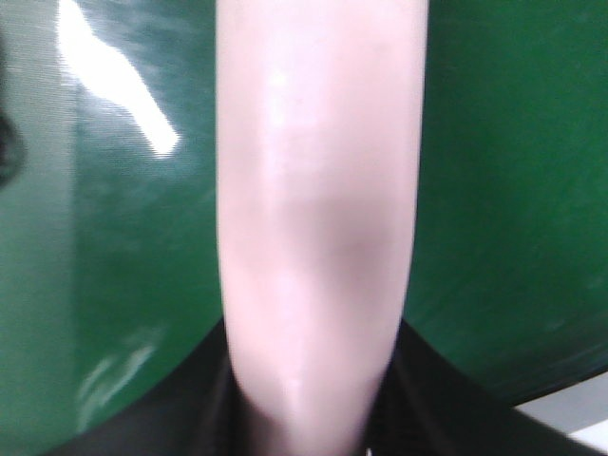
### Checking: how far is the surface at (546, 93) from my camera right now?
1: 10.2 inches
2: 20.4 inches
1

### What is the range offset of the surface at (416, 224) behind the surface at (364, 60)?
1: 11.8 inches
2: 7.5 inches
2

### Quick one: the surface at (265, 27) or the surface at (482, 344), which is farther out from the camera?
1: the surface at (265, 27)
2: the surface at (482, 344)
2

### In this picture, how far from the camera is the surface at (109, 22)?
1: 13.6 inches
2: 9.5 inches
3: 19.6 inches
4: 6.6 inches
2

